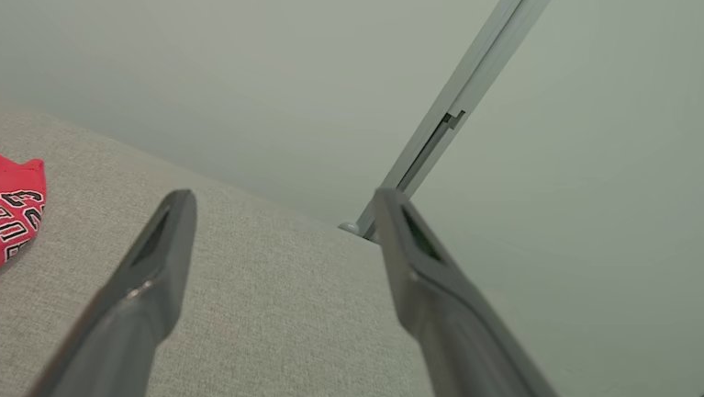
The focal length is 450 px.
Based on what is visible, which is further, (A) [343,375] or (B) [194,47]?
(B) [194,47]

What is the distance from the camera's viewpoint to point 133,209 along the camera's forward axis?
13.33 inches

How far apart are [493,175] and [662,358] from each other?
2.176 ft

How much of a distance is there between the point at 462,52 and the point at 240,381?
592 millimetres

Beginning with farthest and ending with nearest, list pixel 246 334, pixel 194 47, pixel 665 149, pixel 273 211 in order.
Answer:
pixel 665 149 > pixel 194 47 > pixel 273 211 > pixel 246 334

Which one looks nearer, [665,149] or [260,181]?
[260,181]

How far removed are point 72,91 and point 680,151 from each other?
3.356ft

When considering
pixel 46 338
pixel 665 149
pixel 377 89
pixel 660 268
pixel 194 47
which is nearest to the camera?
pixel 46 338

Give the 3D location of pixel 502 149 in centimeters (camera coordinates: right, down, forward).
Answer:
(25.5, -8.5, 80.9)

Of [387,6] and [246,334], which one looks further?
[387,6]

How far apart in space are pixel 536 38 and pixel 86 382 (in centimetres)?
77.6

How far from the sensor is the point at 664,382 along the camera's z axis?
2.102 ft

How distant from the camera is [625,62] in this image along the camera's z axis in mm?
752

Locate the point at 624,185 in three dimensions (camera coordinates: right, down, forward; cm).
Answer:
(48.7, -2.6, 87.4)

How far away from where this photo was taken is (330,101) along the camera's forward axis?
2.313 ft

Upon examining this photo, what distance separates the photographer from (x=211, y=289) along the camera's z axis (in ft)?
1.023

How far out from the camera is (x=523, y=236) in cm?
90.9

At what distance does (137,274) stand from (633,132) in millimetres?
914

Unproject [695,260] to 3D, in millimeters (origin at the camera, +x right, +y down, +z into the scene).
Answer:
(677, 120, 988)

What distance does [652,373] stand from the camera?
0.651 meters

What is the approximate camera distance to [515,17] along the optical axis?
69.2 centimetres

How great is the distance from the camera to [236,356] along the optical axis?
27.7 centimetres

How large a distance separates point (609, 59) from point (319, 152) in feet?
1.594
